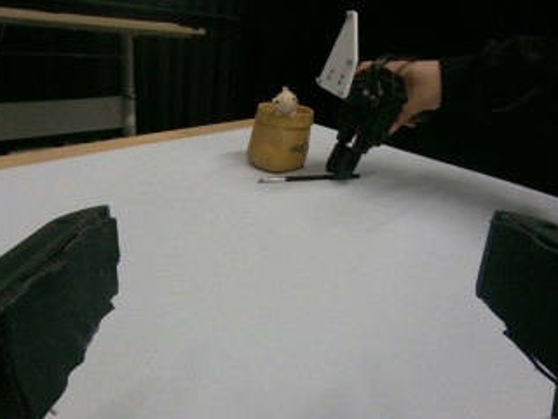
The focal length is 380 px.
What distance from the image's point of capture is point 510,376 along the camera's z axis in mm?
238

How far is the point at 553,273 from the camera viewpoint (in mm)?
74

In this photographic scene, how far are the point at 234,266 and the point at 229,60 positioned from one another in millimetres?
2663

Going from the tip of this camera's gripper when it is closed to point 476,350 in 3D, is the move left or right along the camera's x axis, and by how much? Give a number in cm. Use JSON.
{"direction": "right", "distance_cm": 12.6}

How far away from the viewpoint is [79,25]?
109.8 cm

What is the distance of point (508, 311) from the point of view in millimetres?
85

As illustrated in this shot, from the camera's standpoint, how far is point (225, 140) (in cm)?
60.2

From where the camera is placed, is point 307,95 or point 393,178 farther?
point 307,95

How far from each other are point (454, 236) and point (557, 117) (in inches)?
6.61

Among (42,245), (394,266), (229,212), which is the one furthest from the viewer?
(229,212)

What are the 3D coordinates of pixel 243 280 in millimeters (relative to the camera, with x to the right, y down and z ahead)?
(-27, 53, 285)

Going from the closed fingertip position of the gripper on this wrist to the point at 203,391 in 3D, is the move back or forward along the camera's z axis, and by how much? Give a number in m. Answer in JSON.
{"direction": "forward", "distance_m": 0.080}

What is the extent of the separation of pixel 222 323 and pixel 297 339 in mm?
49

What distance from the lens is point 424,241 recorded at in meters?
0.385

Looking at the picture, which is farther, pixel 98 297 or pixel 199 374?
pixel 199 374

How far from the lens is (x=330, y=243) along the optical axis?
13.89 inches

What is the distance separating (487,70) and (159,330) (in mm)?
432

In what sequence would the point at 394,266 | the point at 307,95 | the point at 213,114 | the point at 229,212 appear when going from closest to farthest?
the point at 394,266
the point at 229,212
the point at 307,95
the point at 213,114

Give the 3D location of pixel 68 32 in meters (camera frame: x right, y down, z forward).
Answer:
(-1.020, -0.859, 1.779)

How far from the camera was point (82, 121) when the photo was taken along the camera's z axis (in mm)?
1716

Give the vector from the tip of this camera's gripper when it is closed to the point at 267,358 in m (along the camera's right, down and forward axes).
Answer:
(-0.011, 0.079, 0.107)

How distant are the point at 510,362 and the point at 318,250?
158 millimetres

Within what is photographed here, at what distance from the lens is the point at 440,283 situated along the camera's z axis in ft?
1.052

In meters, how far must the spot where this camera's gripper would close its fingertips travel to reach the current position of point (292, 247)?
0.226

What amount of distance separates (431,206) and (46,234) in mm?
458

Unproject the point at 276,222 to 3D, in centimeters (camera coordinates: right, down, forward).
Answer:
(-0.3, 1.3, 37.5)

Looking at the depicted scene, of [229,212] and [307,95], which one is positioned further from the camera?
[307,95]
